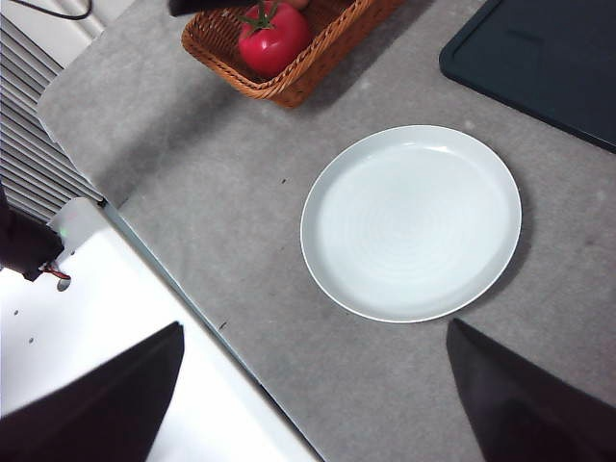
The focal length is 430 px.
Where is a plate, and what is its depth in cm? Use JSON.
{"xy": [411, 221], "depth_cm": 38.1}
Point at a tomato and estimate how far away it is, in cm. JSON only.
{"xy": [274, 39], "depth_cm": 44.9}
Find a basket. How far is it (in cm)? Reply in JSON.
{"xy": [290, 78], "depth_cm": 42.7}
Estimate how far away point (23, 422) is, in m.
0.074
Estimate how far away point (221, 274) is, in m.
0.433
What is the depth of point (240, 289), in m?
0.419
